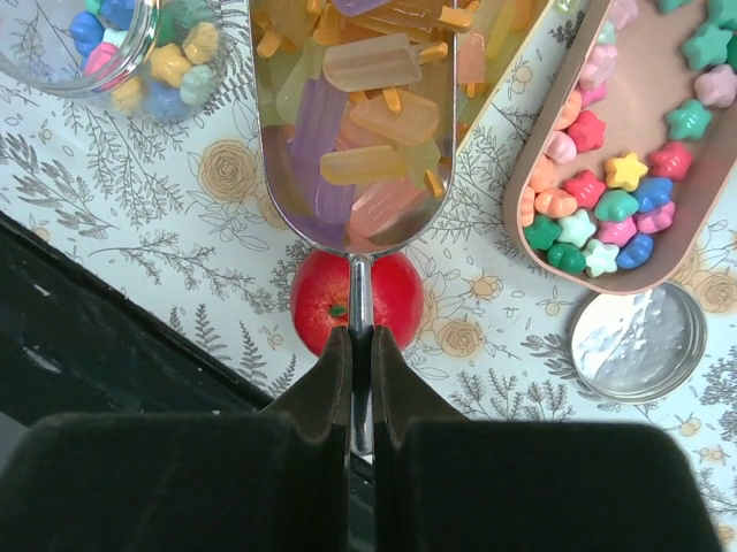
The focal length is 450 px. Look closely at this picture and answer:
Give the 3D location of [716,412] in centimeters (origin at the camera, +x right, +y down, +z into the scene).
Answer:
(24.2, 9.2, 31.2)

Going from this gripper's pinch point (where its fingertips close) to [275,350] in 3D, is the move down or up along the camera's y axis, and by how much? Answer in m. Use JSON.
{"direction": "down", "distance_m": 0.029}

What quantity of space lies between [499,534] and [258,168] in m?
0.287

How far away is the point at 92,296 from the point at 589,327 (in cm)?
34.2

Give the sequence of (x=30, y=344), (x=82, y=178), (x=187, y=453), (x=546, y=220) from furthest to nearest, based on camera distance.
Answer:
(x=30, y=344)
(x=82, y=178)
(x=546, y=220)
(x=187, y=453)

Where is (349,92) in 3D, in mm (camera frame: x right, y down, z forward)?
(-5, -52, 125)

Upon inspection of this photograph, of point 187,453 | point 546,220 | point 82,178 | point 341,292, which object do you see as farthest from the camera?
point 82,178

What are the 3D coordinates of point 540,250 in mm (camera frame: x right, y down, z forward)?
(108, -19, 283)

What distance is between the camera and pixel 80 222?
30.1 cm

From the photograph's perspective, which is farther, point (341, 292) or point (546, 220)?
point (546, 220)

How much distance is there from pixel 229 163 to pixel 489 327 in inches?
7.96

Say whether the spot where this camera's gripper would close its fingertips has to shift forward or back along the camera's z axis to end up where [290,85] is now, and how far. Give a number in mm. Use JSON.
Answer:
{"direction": "back", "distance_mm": 24}

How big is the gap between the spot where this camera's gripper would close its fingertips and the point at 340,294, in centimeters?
8.6

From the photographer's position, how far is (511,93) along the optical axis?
0.275m

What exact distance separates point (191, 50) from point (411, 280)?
7.08 inches

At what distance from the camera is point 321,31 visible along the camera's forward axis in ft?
0.396

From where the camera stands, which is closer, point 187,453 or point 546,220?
point 187,453

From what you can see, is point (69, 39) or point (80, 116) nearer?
point (69, 39)

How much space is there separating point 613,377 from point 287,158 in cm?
28.0

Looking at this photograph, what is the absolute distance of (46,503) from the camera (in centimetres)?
3.1

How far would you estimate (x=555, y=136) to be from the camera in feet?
0.845

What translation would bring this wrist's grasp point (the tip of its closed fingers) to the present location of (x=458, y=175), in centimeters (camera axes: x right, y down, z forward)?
(5.8, -8.6, 13.7)

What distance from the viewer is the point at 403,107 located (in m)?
0.127

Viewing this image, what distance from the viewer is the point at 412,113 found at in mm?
127

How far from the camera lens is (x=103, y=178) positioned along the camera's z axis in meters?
0.295

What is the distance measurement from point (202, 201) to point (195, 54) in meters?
0.088

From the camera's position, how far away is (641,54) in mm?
263
